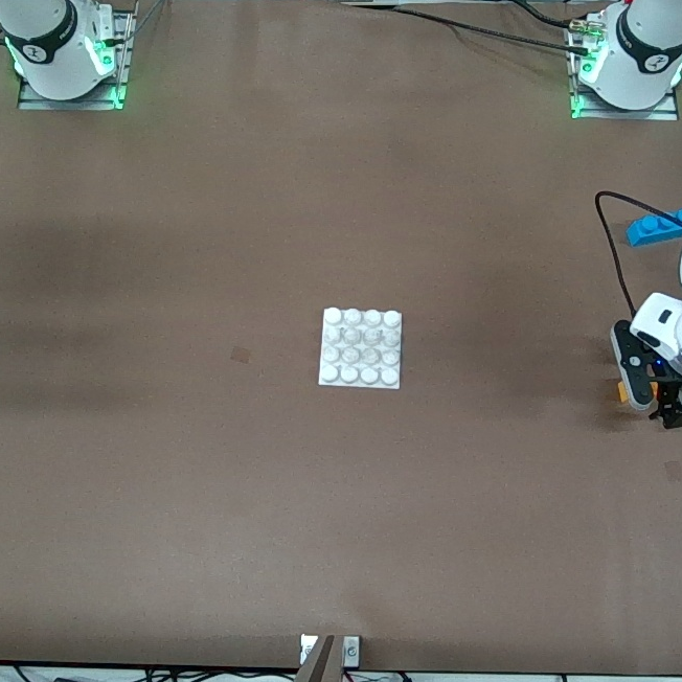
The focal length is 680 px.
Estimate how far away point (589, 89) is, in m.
1.275
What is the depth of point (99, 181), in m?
1.216
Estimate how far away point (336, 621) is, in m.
0.976
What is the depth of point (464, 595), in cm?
99.3
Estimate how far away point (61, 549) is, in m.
1.011
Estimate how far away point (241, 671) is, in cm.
96.8
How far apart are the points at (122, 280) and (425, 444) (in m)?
0.573
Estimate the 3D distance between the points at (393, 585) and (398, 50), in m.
0.957
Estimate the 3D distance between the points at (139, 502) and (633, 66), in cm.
109.1
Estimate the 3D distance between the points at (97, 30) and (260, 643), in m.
1.112
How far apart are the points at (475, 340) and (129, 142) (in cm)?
71.4
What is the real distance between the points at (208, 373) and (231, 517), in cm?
23.0
